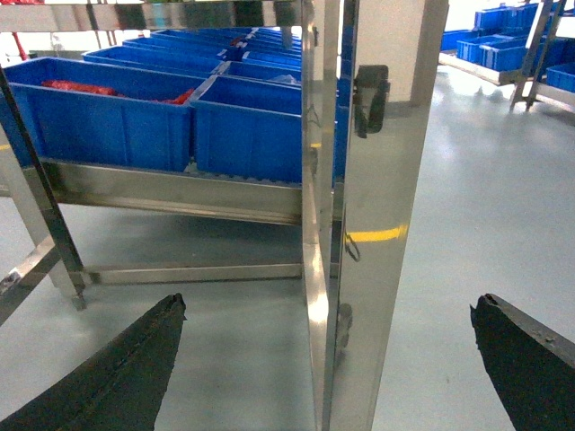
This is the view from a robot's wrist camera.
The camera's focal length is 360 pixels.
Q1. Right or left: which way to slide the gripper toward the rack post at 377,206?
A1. right

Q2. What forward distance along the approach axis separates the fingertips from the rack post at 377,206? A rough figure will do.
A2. 4 inches

